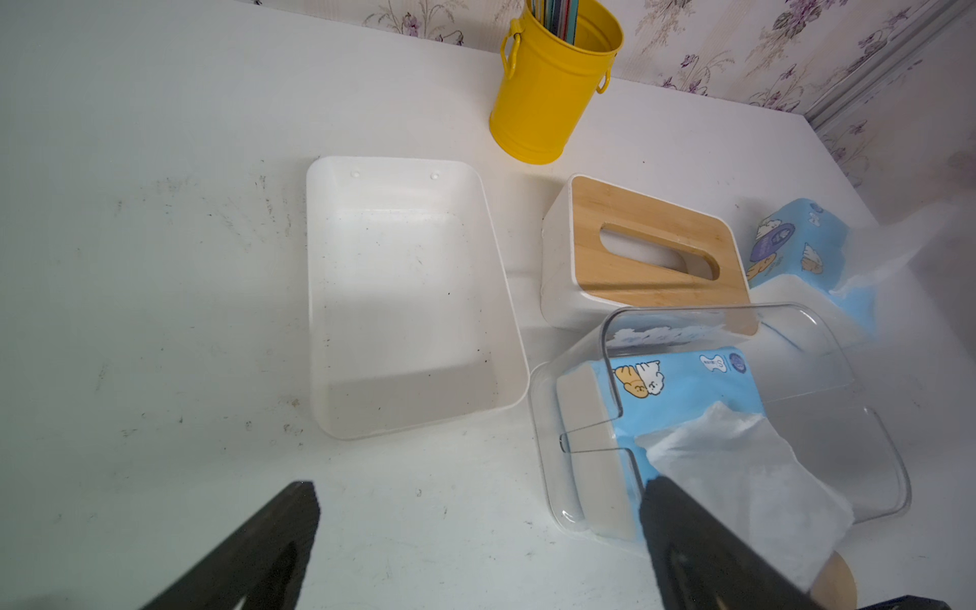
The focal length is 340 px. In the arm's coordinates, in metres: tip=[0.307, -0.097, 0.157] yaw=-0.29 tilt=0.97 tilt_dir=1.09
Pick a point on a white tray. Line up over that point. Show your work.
White tray: at (418, 354)
Going straight down, the gripper lands at: (420, 490)
Offset right in the image ≈ -0.008 m
Offset up in the image ≈ 0.085 m
Image right, in the arm's axes = (cos(yaw), sin(yaw)) = (cos(-0.29), sin(-0.29)) = (0.958, -0.286)
Image up, in the arm's axes = (-sin(yaw), cos(yaw)) = (0.286, 0.958)
Move = offset right × image right + offset up × image up = -0.008 × (0.958, -0.286) + 0.085 × (0.286, 0.958) = (0.017, 0.084) m
New position = tip + move = (0.307, -0.097) + (0.017, 0.084) = (0.324, -0.013) m
Length of the move = √(0.017² + 0.084²) = 0.086 m
Lined up before the move (within 0.02 m)? 0.086 ≥ 0.02, so no
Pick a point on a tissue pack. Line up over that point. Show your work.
Tissue pack: at (794, 268)
Going straight down, the gripper lands at: (420, 490)
Offset right in the image ≈ 0.341 m
Offset up in the image ≈ 0.178 m
Image right, in the arm's axes = (cos(yaw), sin(yaw)) = (cos(-0.29), sin(-0.29)) = (0.958, -0.286)
Image up, in the arm's axes = (-sin(yaw), cos(yaw)) = (0.286, 0.958)
Move = offset right × image right + offset up × image up = 0.341 × (0.958, -0.286) + 0.178 × (0.286, 0.958) = (0.378, 0.073) m
New position = tip + move = (0.307, -0.097) + (0.378, 0.073) = (0.685, -0.024) m
Length of the move = √(0.378² + 0.073²) = 0.385 m
Lined up before the move (within 0.02 m)? 0.385 ≥ 0.02, so no
